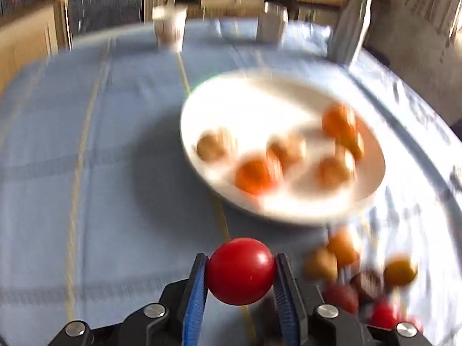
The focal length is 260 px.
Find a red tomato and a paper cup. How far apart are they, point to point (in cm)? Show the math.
Red tomato: pixel (240, 271), depth ≈ 10.5 cm
Paper cup: pixel (168, 17), depth ≈ 41.1 cm
Difference across the image ≈ 40.1 cm
Depth difference = 41.1 - 10.5 = 30.6 cm
Straight-line distance = √(difference across the image² + depth difference²) = √(40.1² + 30.6²) = 50.4 cm
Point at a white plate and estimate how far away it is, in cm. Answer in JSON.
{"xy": [256, 104], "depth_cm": 36.2}
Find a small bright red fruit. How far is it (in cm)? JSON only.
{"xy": [342, 296], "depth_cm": 19.3}
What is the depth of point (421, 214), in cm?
29.4
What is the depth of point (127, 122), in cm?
33.0
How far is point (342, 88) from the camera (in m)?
0.45
